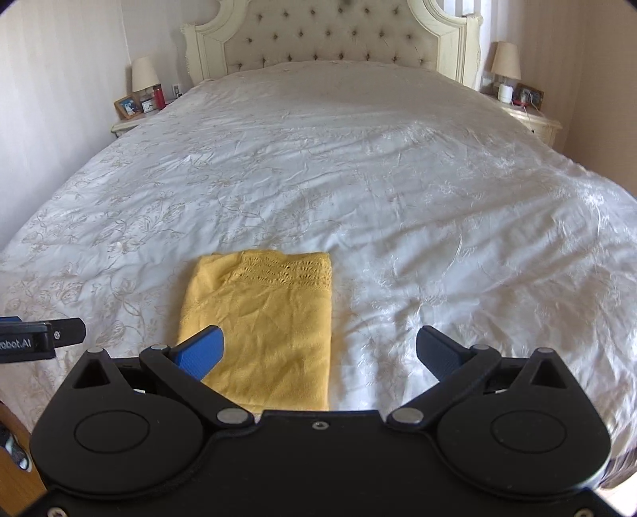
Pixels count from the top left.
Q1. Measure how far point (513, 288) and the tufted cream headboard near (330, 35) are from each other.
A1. 161.9cm

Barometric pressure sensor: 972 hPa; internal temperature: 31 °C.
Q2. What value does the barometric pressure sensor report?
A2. 972 hPa

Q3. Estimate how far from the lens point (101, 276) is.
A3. 42.9cm

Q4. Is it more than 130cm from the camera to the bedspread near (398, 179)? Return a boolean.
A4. false

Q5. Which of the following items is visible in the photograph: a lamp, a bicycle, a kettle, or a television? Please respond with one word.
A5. Lamp

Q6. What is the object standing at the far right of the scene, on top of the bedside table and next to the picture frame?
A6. It is a small table lamp with a pale shade.

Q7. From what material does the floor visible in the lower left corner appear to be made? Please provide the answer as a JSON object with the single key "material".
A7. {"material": "wood"}

